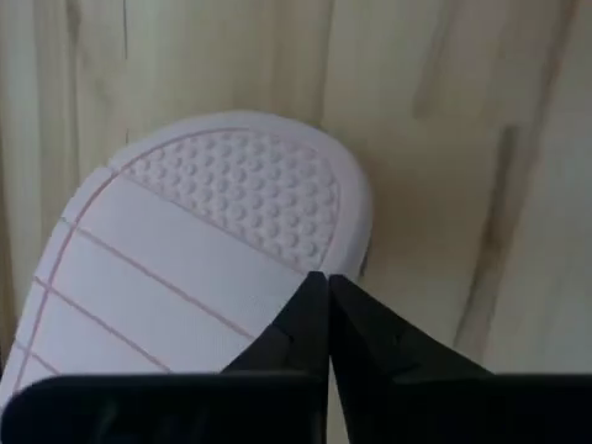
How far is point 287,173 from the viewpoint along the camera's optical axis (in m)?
0.133

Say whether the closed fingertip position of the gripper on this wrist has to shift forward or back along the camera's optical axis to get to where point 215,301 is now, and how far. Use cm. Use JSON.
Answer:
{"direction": "forward", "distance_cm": 2.2}

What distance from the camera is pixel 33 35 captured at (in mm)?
176

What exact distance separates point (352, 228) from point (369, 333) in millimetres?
57

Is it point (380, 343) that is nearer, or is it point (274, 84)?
point (380, 343)

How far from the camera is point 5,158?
19.7 centimetres

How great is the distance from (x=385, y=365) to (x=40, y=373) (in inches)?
5.54

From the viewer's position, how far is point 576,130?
0.394ft

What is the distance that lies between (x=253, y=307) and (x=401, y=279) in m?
0.056

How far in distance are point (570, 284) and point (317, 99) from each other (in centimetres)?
10.4

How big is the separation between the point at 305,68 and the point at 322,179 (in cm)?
4.3

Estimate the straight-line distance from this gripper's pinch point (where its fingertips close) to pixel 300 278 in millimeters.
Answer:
18

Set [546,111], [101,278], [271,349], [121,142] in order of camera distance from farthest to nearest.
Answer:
1. [121,142]
2. [101,278]
3. [546,111]
4. [271,349]

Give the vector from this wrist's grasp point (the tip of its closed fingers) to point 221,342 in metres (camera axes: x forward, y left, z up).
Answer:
(0.019, 0.033, -0.019)

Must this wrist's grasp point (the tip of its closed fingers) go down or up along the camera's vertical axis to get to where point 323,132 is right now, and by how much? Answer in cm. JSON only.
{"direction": "up", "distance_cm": 4.9}

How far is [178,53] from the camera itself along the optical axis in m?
0.156

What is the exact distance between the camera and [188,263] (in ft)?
0.448

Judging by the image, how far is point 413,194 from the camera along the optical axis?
5.46 inches

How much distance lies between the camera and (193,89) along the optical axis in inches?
6.19

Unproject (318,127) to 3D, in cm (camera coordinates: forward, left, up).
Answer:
(14.5, -0.8, 3.4)

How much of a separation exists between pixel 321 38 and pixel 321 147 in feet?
0.130

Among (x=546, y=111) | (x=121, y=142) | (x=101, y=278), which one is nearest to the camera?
(x=546, y=111)

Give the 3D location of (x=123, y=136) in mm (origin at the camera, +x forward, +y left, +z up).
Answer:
(172, 75, 37)

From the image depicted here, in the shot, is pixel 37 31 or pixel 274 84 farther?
pixel 37 31

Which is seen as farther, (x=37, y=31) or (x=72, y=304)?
(x=37, y=31)

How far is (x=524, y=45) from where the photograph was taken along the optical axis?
12.0 centimetres

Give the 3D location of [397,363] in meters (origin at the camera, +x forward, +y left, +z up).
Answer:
(0.061, -0.015, -0.022)
